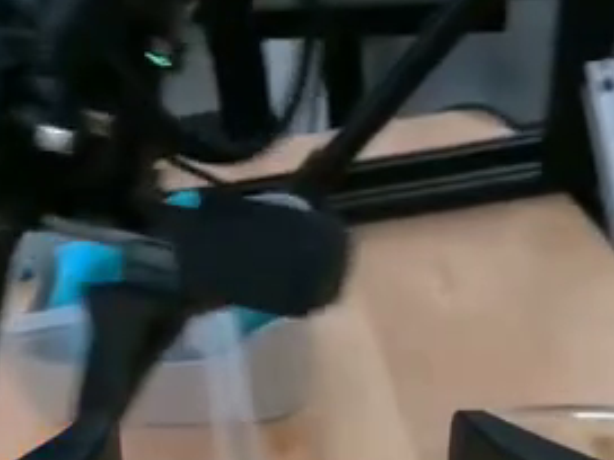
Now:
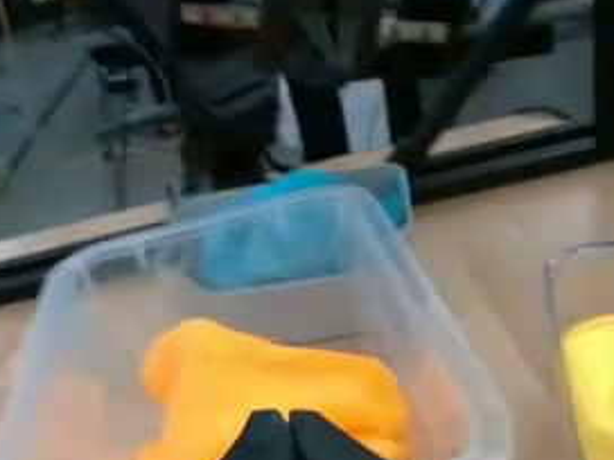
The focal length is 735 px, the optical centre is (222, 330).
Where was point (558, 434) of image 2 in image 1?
out of view
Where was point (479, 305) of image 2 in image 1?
[383, 392]
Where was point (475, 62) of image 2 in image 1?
[410, 65]
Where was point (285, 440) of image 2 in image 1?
on the gripper
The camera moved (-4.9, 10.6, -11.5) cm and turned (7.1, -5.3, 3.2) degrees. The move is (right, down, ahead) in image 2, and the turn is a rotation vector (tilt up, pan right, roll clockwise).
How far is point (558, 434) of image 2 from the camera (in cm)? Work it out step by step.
In image 1: out of view, so can't triangulate
Depth ≈ 42.3 cm
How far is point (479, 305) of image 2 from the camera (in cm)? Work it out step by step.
In image 1: (383, 392)
Lens distortion: small
Corrected for the turn = (383, 392) rotated by (-7.1, 5.3, -3.2) degrees = (466, 476)
Shift in y = 476 - 305 = 171 px
Pixels from centre = 476 - 330 = 146 px
Depth = (focal length * move down - pixels from centre * move ahead) / shift = (735 * 10.6 - 146 * (-11.5)) / 171 = (7791 - (-1679)) / 171 = 9470 / 171 = 55.4 cm
